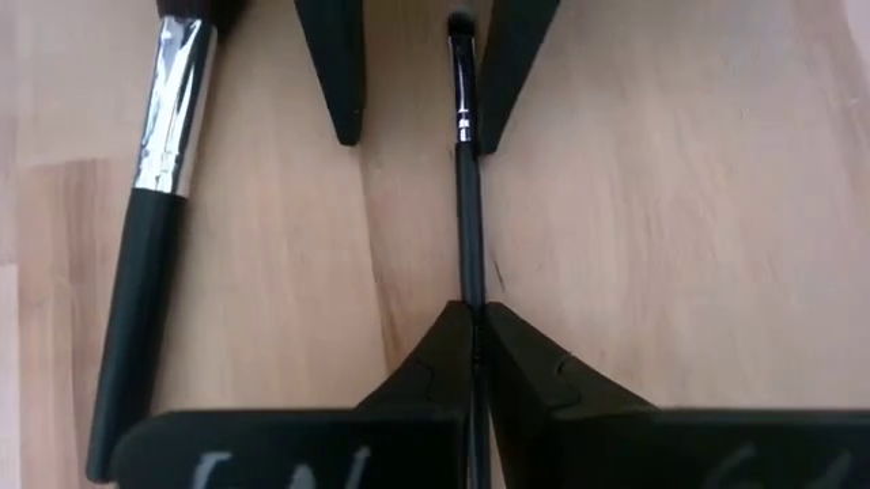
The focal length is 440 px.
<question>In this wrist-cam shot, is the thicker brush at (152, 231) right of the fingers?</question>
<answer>No</answer>
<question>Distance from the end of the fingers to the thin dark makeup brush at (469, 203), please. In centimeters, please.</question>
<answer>3.2 cm</answer>
